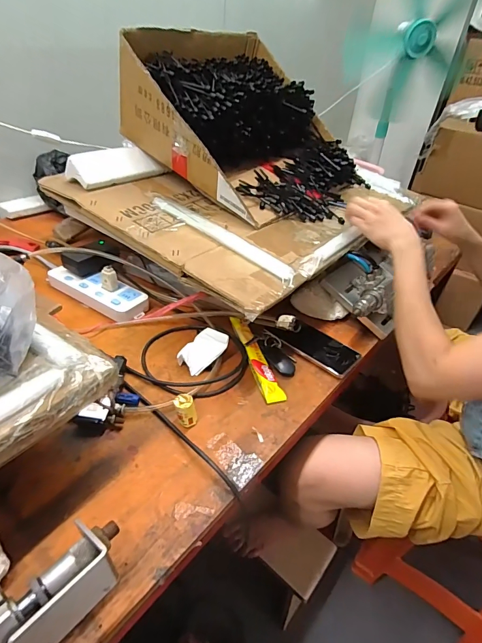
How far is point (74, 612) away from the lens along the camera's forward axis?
0.931 ft

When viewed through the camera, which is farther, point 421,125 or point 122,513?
point 421,125

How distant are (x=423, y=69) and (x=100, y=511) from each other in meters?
2.54

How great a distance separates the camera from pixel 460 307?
160.0 cm

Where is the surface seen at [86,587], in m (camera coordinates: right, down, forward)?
(-0.120, 0.207, 0.289)

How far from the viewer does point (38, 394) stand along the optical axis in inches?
13.44

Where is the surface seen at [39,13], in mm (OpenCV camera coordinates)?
(-470, -718, 865)

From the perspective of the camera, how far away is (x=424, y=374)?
0.54m

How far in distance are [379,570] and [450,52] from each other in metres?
2.33

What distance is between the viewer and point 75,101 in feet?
3.34

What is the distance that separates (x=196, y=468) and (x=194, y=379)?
14.6cm

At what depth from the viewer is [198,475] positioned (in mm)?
446

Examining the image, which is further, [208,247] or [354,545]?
[354,545]

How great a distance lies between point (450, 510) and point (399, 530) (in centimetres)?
8.4

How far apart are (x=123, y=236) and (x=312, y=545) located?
809 millimetres

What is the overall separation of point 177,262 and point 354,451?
15.95 inches

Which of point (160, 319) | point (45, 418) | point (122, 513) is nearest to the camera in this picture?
point (45, 418)

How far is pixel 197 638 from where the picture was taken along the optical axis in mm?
847

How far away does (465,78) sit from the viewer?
1.92 meters

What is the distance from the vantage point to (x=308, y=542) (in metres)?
0.88

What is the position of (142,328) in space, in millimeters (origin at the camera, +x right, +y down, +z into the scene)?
(-173, 12, 652)

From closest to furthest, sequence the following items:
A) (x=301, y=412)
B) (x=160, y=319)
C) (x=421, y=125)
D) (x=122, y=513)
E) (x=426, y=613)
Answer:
(x=122, y=513) → (x=301, y=412) → (x=160, y=319) → (x=426, y=613) → (x=421, y=125)

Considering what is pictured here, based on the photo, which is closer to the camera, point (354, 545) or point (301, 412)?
point (301, 412)
